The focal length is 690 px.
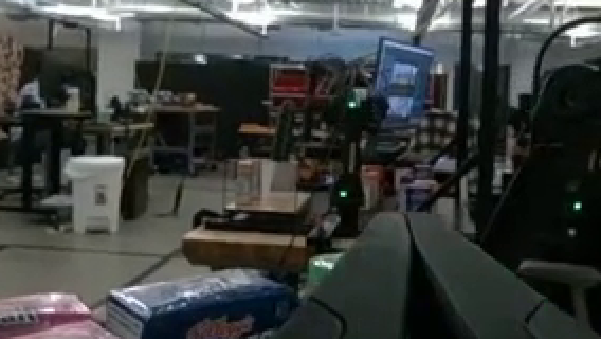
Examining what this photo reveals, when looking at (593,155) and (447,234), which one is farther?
(593,155)

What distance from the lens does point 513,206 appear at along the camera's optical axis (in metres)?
0.627

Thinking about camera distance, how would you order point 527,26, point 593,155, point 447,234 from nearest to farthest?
point 447,234
point 593,155
point 527,26

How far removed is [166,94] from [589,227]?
14.873 ft

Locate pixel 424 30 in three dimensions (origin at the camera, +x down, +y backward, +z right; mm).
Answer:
(-1068, -5173, 959)

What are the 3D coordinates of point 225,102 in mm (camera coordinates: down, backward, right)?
(-564, -5781, -616)

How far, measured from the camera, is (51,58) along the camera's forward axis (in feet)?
18.812

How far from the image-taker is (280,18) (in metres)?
5.620

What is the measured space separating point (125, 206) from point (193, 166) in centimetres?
65.8

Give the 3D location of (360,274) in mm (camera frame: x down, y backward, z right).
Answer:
(12, -81, 7)

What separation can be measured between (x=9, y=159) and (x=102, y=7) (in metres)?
1.590

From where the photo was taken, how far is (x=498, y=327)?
2.68 inches

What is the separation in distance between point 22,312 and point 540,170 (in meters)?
0.471

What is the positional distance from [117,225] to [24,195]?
3.146 feet

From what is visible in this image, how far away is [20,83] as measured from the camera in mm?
5710

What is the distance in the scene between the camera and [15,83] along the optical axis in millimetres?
5617

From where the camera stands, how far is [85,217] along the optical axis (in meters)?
5.270

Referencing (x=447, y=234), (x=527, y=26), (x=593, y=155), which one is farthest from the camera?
(x=527, y=26)

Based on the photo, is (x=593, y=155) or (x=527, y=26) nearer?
(x=593, y=155)

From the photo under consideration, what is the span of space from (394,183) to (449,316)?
2.138 m

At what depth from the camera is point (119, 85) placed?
587.9 centimetres

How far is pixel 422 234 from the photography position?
0.096 meters
